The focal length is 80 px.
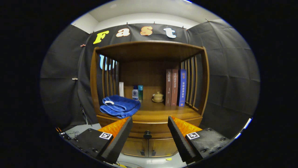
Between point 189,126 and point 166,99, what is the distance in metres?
0.384

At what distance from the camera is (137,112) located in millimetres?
380

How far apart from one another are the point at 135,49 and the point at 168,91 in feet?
1.100

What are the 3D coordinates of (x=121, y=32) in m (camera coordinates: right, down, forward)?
(-0.484, -1.030, 0.878)

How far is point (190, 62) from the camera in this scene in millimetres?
411

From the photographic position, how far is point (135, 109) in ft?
1.259

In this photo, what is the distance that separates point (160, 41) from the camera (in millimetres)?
258

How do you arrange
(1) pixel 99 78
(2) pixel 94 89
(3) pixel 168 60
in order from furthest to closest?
(1) pixel 99 78
(3) pixel 168 60
(2) pixel 94 89

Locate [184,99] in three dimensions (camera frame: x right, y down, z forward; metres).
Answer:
(0.212, 0.089, 0.445)

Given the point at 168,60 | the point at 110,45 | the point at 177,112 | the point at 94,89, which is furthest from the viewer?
the point at 168,60

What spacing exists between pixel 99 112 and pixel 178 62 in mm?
693

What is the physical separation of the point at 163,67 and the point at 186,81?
0.256 metres

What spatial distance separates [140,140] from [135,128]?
3.52 inches

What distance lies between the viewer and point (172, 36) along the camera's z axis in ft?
3.067

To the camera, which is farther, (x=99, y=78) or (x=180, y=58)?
(x=99, y=78)

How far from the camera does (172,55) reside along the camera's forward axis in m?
0.416

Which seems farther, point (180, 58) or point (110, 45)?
point (180, 58)

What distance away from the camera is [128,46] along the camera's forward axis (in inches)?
11.17

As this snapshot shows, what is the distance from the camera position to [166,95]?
0.469m

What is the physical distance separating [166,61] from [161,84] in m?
0.222

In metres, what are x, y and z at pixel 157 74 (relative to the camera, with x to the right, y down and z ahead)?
(0.057, -0.122, 0.612)

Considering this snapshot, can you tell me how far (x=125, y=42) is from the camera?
0.259m

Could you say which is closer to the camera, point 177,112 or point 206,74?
point 206,74
